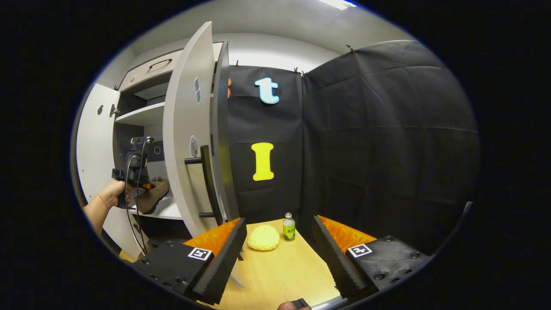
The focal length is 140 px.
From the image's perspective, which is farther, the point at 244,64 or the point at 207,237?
the point at 244,64

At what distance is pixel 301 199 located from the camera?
129.8 cm

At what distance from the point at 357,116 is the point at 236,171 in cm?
94.4

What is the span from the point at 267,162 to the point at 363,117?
803 millimetres

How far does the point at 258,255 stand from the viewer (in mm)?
564

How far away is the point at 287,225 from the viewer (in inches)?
26.07

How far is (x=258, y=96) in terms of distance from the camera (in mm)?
1031

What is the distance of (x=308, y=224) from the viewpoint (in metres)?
1.215

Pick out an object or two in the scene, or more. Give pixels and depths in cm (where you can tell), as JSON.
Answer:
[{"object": "wooden floor", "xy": [280, 275]}, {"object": "dark bar handle", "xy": [206, 181], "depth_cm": 17.1}, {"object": "small green bottle", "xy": [289, 227], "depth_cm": 66.2}]

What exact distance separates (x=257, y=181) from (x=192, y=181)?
93.6 cm

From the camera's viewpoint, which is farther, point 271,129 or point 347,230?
point 271,129

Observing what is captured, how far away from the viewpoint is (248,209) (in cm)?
108.8

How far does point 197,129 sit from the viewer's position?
0.238m

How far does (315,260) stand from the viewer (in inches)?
19.73

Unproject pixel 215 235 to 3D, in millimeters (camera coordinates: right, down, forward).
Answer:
(-53, 77, 95)

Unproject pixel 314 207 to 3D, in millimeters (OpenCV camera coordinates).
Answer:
(347, 498, 1138)

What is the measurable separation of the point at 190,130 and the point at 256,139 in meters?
0.886

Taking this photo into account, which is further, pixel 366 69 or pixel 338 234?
pixel 366 69
